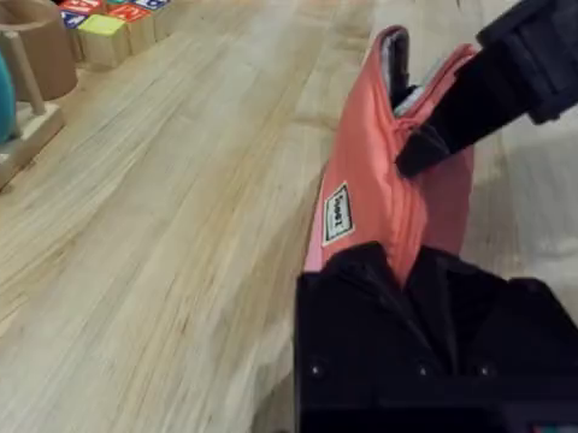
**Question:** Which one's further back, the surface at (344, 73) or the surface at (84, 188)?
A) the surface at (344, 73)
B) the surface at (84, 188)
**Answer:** A

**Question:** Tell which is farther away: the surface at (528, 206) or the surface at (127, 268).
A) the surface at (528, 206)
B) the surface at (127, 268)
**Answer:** A

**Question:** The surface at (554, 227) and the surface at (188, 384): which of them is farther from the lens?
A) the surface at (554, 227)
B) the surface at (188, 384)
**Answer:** A

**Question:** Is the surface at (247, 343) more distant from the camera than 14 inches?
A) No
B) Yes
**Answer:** A

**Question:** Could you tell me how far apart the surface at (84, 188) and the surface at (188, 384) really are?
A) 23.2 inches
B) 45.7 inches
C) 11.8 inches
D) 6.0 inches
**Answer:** D

